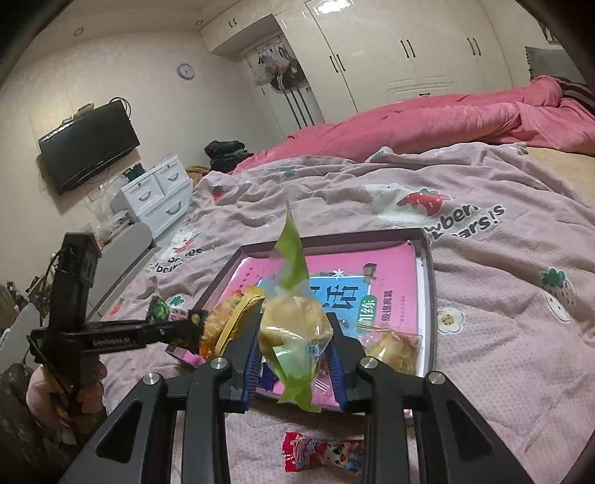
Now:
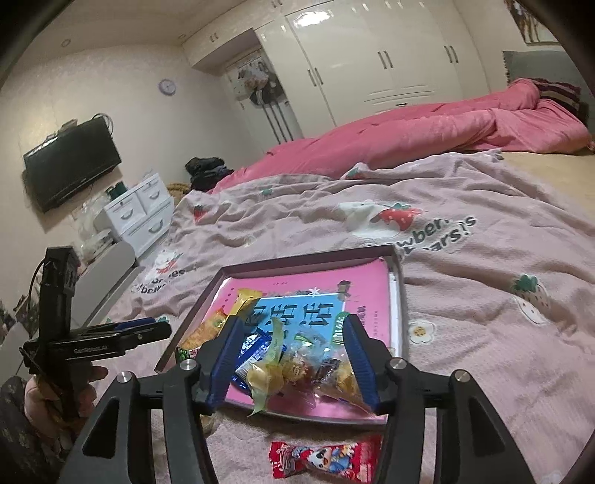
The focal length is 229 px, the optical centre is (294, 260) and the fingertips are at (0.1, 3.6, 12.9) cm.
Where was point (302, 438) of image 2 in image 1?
[319, 430]
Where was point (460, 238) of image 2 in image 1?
[489, 226]
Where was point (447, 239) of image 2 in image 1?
[476, 226]
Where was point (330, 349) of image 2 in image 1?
[355, 335]
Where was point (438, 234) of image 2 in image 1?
[466, 221]
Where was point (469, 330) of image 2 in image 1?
[497, 322]
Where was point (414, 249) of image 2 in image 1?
[443, 234]
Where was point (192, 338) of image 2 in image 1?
[208, 321]
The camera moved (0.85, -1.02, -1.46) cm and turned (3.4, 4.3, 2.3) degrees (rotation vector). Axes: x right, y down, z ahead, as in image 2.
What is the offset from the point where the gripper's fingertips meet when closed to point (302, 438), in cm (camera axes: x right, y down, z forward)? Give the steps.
Same point in image 1: (319, 430)
Lens distortion: too large to triangulate
Estimated depth ≈ 16.1 cm
Right of the camera ≈ 0.7 cm
Down from the camera ≈ 16.1 cm
From the fingertips = (right, down, depth) - fingertips = (0.7, 16.1, 16.1) - (0.1, 3.6, 12.9) = (0.6, 12.5, 3.2) cm
Would the fingertips close on that exact spot? no
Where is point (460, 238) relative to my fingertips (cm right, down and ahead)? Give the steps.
Same point in image 1: (489, 226)
Lens distortion: too large to triangulate
Estimated depth ≈ 24.3 cm
Right of the camera ≈ 21.8 cm
Down from the camera ≈ -3.0 cm
From the fingertips = (right, down, depth) - fingertips = (21.8, -3.0, 24.3) - (0.1, 3.6, 12.9) = (21.7, -6.6, 11.4) cm
Would the fingertips close on that exact spot? no
